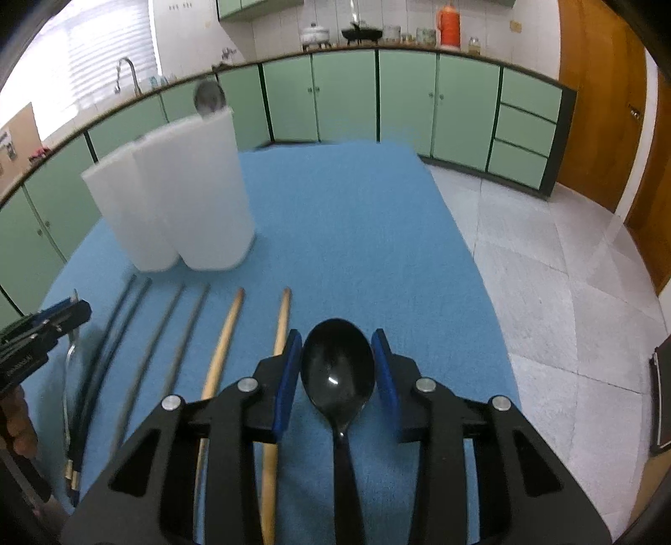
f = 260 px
[request] Tell me the distance from the camera to point (368, 57).
[reply] about 112.6 cm
[request] What's the depth to point (133, 325)?
[reply] about 16.6 cm
[request] From this vantage point, how far off is point (398, 84)?
[reply] about 118.4 cm
[request] How far does the camera sit from point (201, 178)?
[reply] about 14.7 cm
[request] Looking at this photo, what's the depth of point (396, 102)?
[reply] about 128.5 cm
[request] Which is nearest the camera out of point (409, 436) and point (356, 468)?
[reply] point (409, 436)
